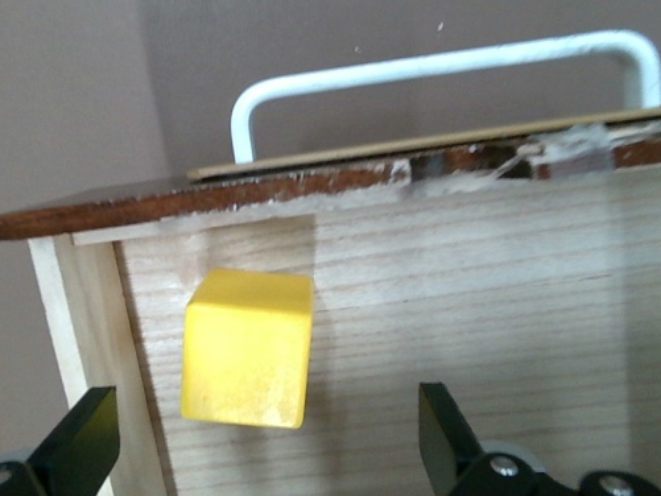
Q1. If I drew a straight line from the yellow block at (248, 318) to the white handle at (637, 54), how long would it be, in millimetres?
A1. roughly 175 millimetres

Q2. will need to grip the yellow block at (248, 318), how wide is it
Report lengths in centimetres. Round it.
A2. About 5 centimetres across.

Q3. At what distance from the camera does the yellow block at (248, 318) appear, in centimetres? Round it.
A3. I'd estimate 19 centimetres.

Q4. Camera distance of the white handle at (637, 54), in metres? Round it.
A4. The depth is 0.19 metres.

